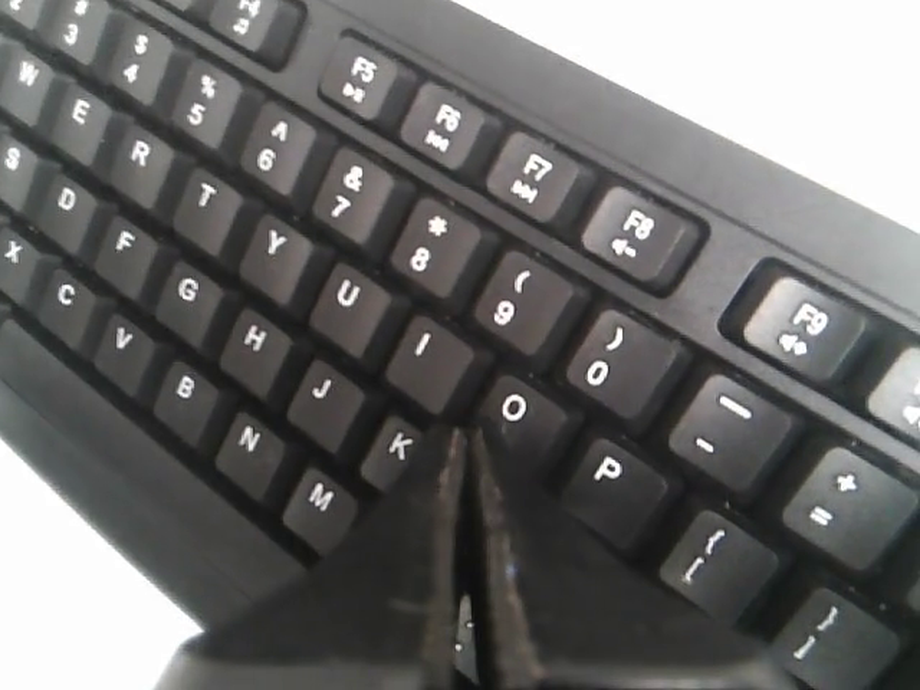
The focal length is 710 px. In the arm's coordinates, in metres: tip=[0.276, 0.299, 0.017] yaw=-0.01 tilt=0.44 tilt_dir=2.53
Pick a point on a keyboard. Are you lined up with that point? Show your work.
Keyboard: at (311, 230)
Where the gripper would land: (483, 499)
Error right in the picture ≈ -0.038 m
Error up in the picture ≈ 0.047 m
Picture right, in the arm's axes = (cos(yaw), sin(yaw)) = (cos(-0.01), sin(-0.01)) = (1.000, -0.010)
Picture up, in the arm's axes = (-sin(yaw), cos(yaw)) = (0.010, 1.000)
Move = error right · picture right + error up · picture up = -0.038 · (1.000, -0.010) + 0.047 · (0.010, 1.000) = (-0.038, 0.047) m
Target = tip + move = (0.276, 0.299) + (-0.038, 0.047) = (0.238, 0.346) m
Distance to move = √((-0.038)² + 0.047²) = 0.060 m
Lined up (within 0.02 m)? 0.060 ≥ 0.02, so no
